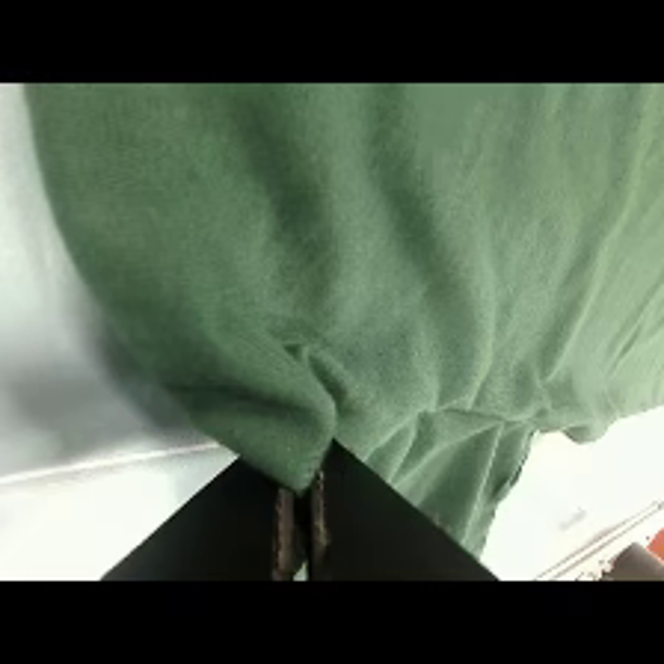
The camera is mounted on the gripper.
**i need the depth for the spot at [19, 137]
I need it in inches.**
roughly 4.0 in

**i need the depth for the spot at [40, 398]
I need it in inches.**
roughly 5.0 in

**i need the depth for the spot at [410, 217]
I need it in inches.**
roughly 6.3 in

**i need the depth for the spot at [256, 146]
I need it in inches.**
roughly 4.9 in

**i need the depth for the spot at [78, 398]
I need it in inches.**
roughly 5.2 in

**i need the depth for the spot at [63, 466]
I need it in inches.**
roughly 5.4 in

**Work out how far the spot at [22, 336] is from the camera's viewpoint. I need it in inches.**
roughly 4.6 in

